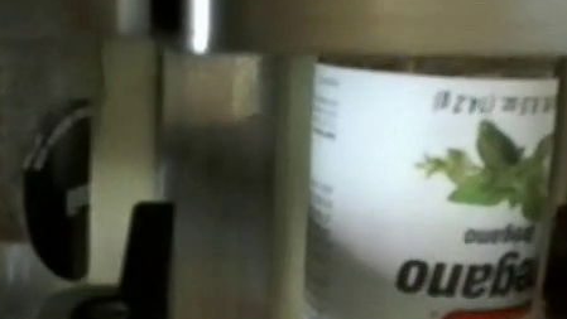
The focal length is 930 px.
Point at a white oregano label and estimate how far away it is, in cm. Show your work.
Position in the image: (431, 144)
Edges: (309, 230), (540, 245)
Apparent span = √((540 - 309)² + (245 - 230)²) = 231 px
True span ≈ 4.1 cm
Depth = focal length × true span / apparent span = 930 × 4.1 / 231 = 16.5 cm
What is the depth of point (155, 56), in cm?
19.2
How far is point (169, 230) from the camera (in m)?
0.148
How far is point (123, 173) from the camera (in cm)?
19.7
